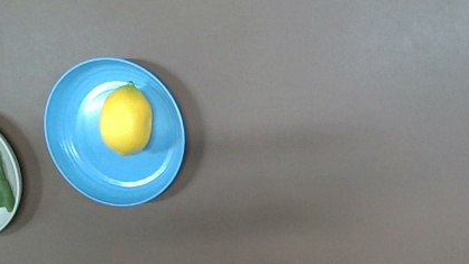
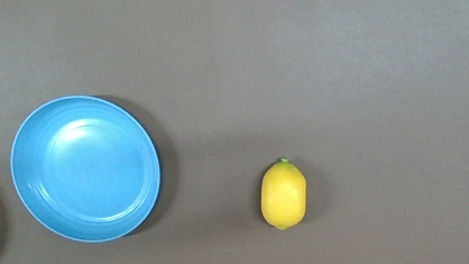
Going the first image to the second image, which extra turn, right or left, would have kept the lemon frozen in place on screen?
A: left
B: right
B: right
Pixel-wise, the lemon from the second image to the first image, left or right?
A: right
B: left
B: left
